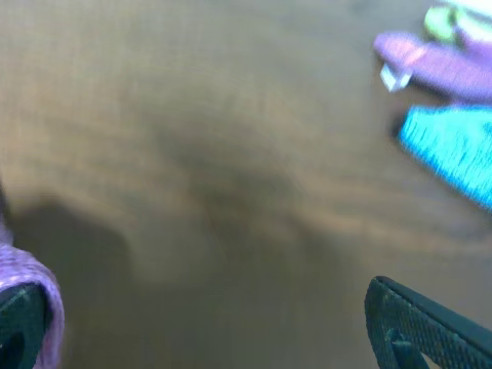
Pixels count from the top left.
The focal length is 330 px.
Give the vertical distance between the gripper's pointing direction and the purple cloth seen at (x=474, y=81) in the hand-mounted camera view.
Answer: Seen from the wrist camera, the purple cloth seen at (x=474, y=81) sits off the gripper axis vertically, at 34 mm up.
Measured only along the gripper's pointing direction, how far away from the fingertips is the purple cloth seen at (x=474, y=81)?
Answer: The along-axis distance from the fingertips to the purple cloth seen at (x=474, y=81) works out to 218 mm.
Looking at this frame, should the TCP go left to align with the purple cloth seen at (x=474, y=81)? Answer yes or no.
Answer: no
